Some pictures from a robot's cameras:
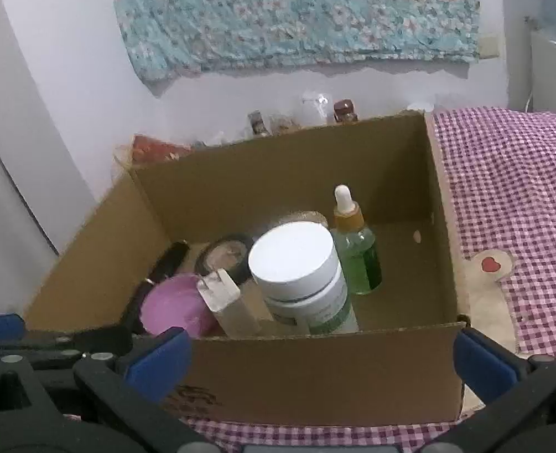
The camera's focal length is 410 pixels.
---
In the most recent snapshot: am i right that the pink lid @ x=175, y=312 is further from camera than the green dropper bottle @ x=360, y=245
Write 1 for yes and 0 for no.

1

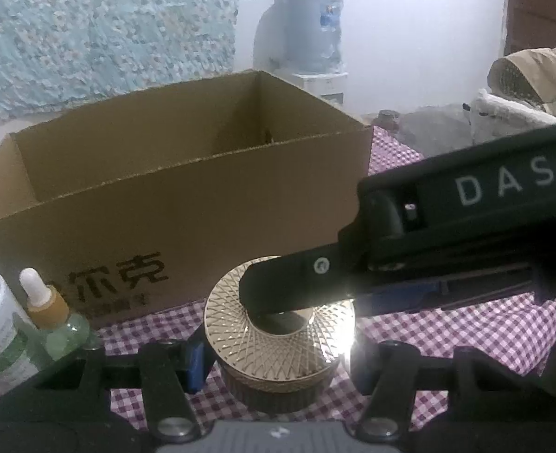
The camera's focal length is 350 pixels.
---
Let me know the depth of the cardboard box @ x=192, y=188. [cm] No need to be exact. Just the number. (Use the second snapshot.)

21

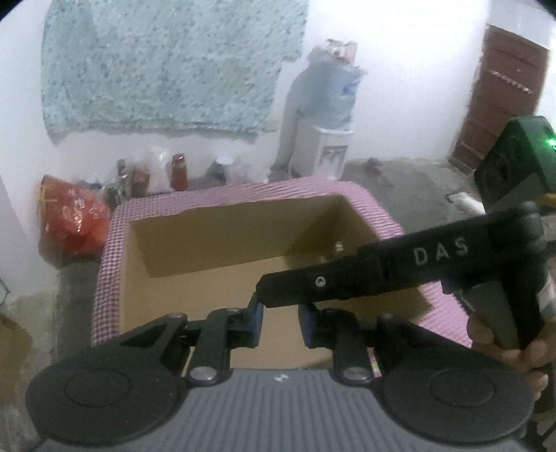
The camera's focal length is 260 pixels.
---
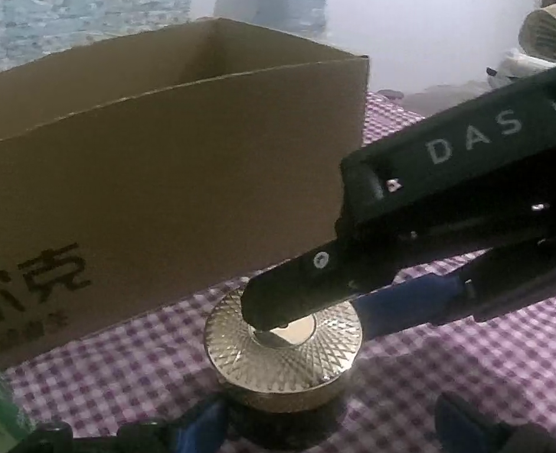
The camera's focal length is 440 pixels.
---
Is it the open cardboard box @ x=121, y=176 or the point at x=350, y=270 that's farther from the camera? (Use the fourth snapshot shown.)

open cardboard box @ x=121, y=176

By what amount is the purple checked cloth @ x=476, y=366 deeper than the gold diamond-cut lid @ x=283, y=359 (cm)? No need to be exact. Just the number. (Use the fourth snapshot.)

6

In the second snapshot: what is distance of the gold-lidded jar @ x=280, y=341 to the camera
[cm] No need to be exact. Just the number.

12

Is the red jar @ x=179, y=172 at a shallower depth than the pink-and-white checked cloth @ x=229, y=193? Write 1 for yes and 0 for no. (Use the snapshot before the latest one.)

0

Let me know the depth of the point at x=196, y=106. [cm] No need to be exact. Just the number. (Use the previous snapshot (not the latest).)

113

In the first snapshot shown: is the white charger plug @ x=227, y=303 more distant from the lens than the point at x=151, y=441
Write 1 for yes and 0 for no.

1

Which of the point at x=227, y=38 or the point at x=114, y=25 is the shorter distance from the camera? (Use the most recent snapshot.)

point at x=227, y=38

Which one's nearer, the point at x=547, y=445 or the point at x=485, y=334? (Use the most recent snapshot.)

point at x=547, y=445

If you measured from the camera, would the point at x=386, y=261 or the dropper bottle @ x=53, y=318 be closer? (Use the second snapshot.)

point at x=386, y=261

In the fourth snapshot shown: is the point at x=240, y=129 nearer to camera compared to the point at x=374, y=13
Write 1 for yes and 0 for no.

1

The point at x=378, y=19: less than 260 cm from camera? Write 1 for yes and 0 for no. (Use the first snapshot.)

1

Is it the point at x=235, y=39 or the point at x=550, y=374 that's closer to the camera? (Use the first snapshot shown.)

point at x=550, y=374

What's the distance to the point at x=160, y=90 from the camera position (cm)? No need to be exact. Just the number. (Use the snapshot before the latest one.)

98

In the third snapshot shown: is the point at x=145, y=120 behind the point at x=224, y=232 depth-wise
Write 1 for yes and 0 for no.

1

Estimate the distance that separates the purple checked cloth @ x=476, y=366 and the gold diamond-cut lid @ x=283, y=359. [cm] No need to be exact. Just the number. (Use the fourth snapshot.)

12

